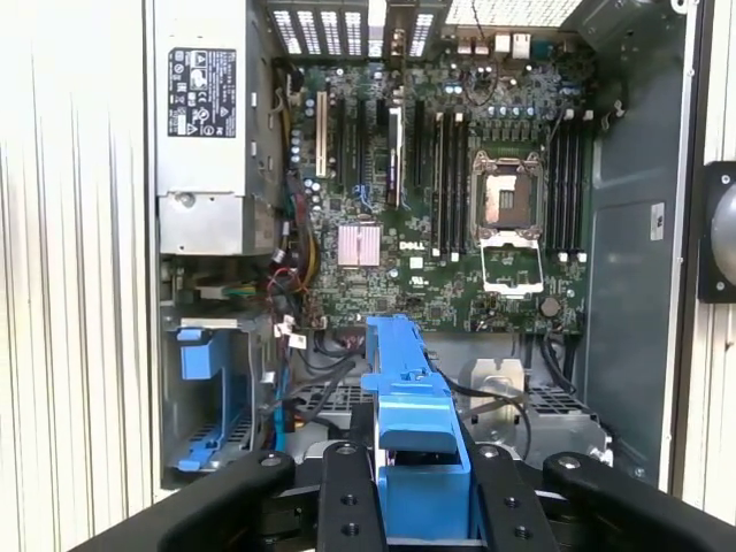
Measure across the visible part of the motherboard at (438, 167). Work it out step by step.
Real size ≈ 29.1 cm
Edges: (435, 329), (441, 58)
Size in the image = √((441 − 435)² + (329 − 58)²) = 271 px
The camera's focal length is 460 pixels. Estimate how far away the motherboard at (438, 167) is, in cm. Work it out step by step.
Distance = focal length × real size ÷ size in the image = 460 × 29.1 ÷ 271 = 49.4 cm
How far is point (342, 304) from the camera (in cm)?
50.2
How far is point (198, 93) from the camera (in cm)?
33.7
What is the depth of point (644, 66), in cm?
39.8
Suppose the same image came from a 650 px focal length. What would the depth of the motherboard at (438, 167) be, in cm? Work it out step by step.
Distance = focal length × real size ÷ size in the image = 650 × 29.1 ÷ 271 = 69.8 cm
